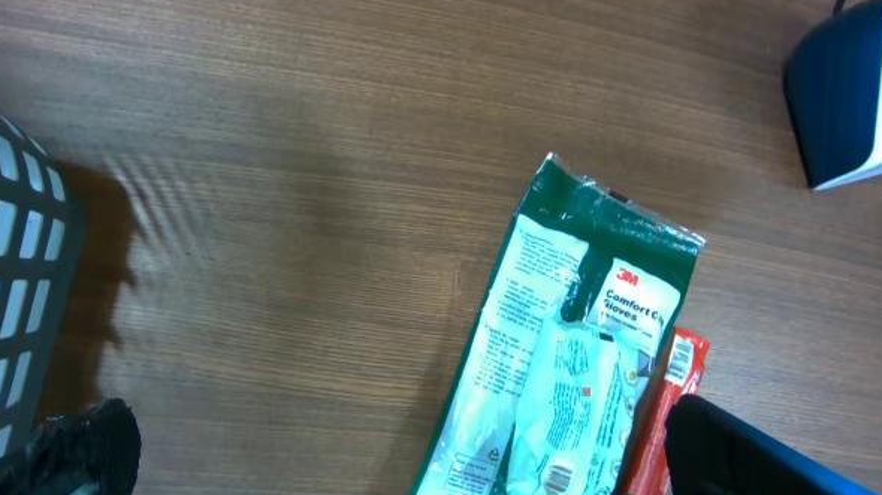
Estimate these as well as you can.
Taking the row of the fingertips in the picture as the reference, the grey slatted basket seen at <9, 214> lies above it.
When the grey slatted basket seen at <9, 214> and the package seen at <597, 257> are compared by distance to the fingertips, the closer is the grey slatted basket.
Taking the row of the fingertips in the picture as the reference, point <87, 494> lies below it.
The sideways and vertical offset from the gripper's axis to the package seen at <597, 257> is 12.4 cm right and 7.4 cm down.
